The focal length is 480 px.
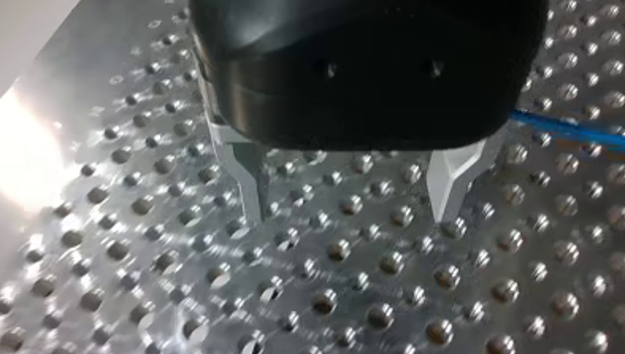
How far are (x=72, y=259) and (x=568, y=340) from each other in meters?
0.180

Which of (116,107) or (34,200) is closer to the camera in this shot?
(34,200)

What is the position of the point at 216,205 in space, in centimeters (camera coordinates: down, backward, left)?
(1.2, -19.4, 3.9)

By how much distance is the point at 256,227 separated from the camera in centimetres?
18.8

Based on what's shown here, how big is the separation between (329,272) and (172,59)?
0.136 metres

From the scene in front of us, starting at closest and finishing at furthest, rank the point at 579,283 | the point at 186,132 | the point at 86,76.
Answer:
the point at 579,283 → the point at 186,132 → the point at 86,76

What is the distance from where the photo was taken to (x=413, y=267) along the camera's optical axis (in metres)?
0.177

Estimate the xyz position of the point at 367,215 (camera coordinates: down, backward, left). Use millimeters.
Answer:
(15, -189, -22)

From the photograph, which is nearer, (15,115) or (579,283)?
(579,283)

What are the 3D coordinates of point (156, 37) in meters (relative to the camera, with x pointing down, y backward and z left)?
(-0.071, -0.249, 0.080)

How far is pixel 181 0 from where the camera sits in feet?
0.868

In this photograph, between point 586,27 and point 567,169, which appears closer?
point 567,169

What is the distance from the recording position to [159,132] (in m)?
0.216

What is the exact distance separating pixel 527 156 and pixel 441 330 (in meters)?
0.085

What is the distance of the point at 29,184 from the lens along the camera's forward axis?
0.203 meters

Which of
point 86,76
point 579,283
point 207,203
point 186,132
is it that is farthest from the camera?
point 86,76

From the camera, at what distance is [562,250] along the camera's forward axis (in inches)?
7.01

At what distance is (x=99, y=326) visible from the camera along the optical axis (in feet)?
0.555

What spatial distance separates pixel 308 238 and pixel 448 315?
5.7cm

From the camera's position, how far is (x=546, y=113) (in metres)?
0.213

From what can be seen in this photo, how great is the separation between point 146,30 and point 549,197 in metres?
0.207

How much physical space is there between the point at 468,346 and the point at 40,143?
0.638 ft

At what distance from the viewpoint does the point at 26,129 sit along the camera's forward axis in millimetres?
220
